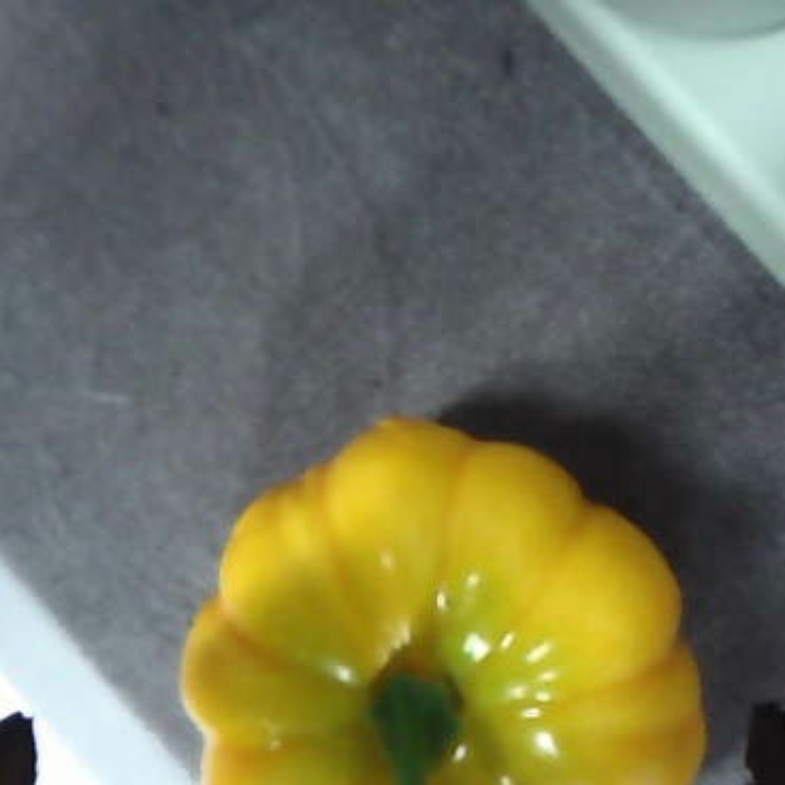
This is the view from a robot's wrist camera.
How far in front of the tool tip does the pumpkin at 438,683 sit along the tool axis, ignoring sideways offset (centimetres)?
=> 1.2 centimetres
